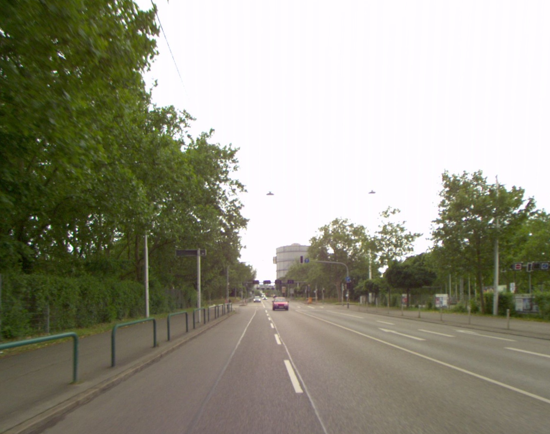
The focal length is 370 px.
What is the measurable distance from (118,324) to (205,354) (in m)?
9.77

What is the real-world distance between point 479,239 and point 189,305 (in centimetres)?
2838

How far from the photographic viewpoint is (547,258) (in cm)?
4886

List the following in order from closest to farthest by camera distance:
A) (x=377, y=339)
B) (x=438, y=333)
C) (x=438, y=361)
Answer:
(x=438, y=361), (x=377, y=339), (x=438, y=333)

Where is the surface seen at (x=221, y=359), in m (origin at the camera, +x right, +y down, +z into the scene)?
(-1.48, 3.78, 9.33)

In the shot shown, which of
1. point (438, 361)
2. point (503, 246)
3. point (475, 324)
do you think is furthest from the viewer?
point (503, 246)

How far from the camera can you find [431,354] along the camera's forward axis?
32.6 feet

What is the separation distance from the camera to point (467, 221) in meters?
23.7

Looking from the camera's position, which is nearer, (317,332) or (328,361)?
(328,361)

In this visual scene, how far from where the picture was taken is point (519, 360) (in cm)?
875

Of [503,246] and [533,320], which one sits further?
[503,246]

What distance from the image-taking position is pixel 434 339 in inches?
518

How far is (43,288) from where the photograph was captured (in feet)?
41.3

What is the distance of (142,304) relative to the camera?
74.9 ft

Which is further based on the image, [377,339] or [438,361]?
[377,339]

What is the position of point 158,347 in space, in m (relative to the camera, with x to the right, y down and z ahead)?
(-3.48, 3.83, 10.32)

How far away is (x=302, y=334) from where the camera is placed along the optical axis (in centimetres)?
1510

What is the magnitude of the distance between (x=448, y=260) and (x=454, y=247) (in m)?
3.84

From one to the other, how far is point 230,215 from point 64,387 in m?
24.5

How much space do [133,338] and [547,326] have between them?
1884 centimetres

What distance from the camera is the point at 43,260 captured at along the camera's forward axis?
17747 mm

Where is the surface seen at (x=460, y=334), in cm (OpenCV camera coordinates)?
(805, 508, 1536)

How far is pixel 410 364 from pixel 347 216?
65.2 metres
